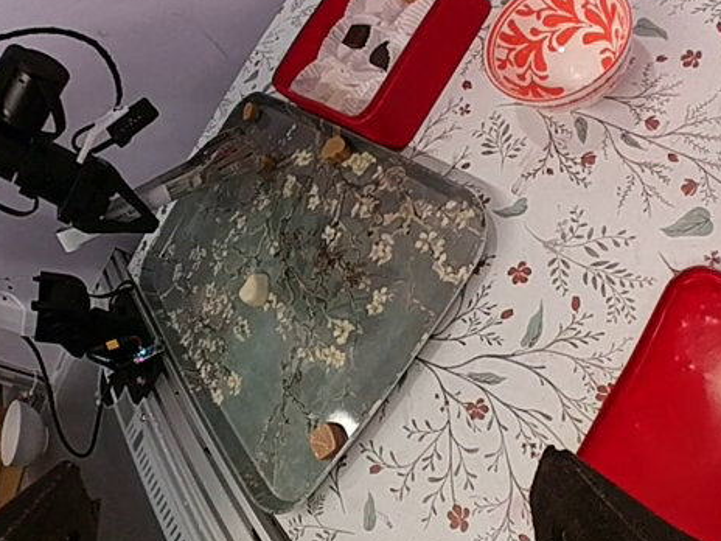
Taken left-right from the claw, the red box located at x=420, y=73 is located 98 millimetres right.
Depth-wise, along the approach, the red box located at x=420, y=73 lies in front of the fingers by 391 millimetres.
